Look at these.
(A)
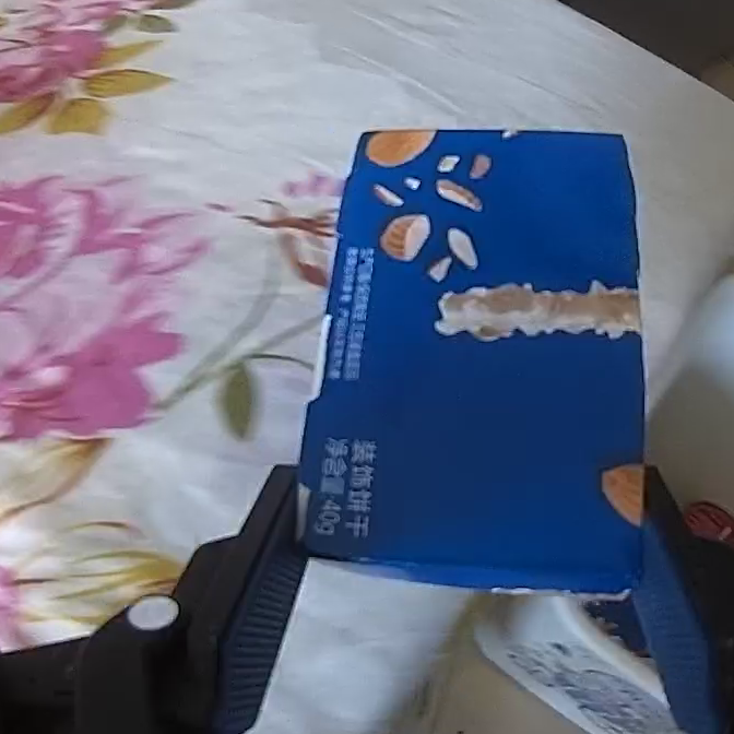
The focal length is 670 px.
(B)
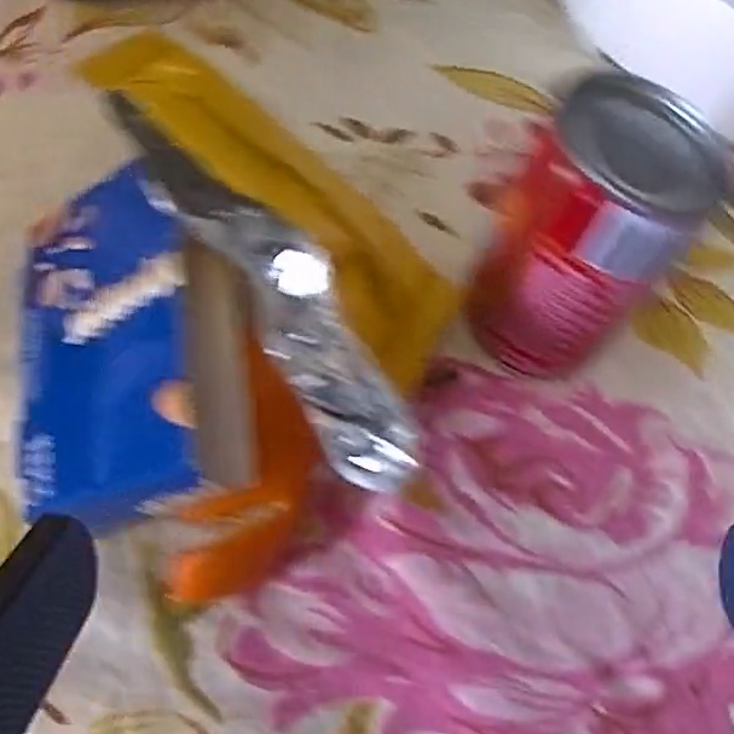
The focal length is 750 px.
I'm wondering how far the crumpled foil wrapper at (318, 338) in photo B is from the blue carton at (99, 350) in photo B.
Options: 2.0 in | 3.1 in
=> 2.0 in
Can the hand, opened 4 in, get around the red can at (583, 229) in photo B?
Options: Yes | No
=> Yes
